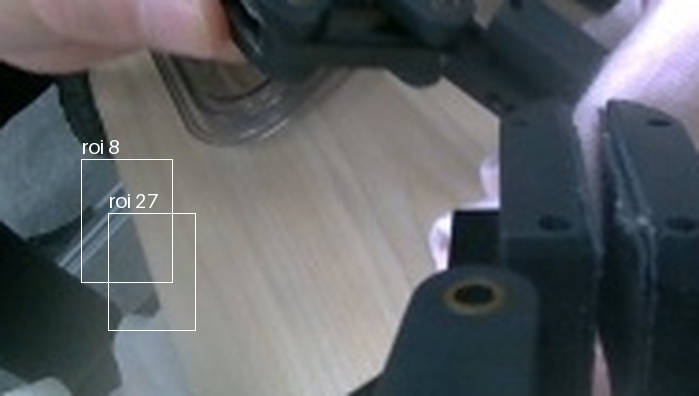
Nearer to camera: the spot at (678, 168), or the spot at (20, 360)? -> The spot at (678, 168).
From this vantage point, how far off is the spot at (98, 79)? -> 11.7 inches.
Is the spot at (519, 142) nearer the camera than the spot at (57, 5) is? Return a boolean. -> True
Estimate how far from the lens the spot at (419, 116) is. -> 7.7 inches.
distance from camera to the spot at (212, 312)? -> 8.3 inches.
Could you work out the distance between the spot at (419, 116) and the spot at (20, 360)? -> 14.7 inches.
